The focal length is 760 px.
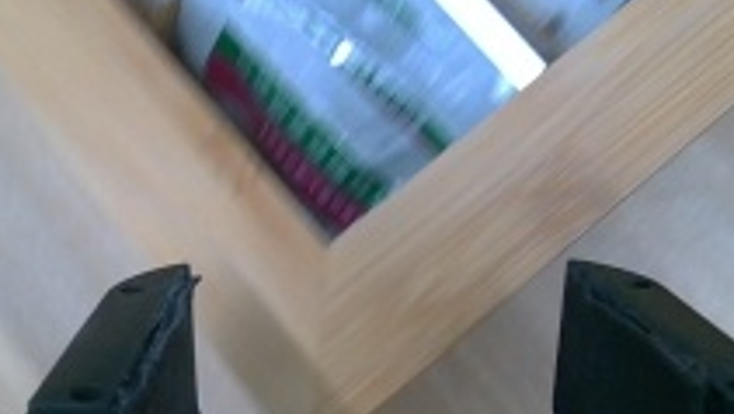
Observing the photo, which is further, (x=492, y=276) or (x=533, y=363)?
(x=533, y=363)

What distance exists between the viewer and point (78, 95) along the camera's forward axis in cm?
12.2

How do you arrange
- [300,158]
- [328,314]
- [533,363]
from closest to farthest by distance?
[328,314]
[300,158]
[533,363]

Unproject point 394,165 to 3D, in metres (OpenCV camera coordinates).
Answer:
(0.005, -0.007, 0.135)

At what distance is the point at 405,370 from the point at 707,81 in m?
0.066

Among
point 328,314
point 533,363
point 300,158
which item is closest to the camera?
point 328,314

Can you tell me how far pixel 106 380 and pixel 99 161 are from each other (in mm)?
59

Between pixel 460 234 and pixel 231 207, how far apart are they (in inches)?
1.40

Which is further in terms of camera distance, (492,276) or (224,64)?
(224,64)

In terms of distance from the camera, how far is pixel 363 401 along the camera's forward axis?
0.360 feet

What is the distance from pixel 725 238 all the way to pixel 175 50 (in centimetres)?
15.1

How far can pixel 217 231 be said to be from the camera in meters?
0.116

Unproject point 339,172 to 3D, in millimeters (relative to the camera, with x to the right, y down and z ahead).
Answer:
(-5, -6, 132)

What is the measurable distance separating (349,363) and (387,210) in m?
0.024

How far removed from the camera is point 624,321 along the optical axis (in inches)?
3.41

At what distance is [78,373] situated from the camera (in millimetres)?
70

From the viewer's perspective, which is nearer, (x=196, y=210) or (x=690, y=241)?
(x=196, y=210)

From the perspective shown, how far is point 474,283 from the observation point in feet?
0.376

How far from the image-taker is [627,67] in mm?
124

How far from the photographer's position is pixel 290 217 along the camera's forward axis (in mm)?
117

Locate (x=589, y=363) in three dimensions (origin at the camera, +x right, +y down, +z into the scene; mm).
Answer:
(27, 19, 93)

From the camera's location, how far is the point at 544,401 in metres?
0.194

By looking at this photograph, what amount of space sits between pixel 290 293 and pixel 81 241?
0.370ft
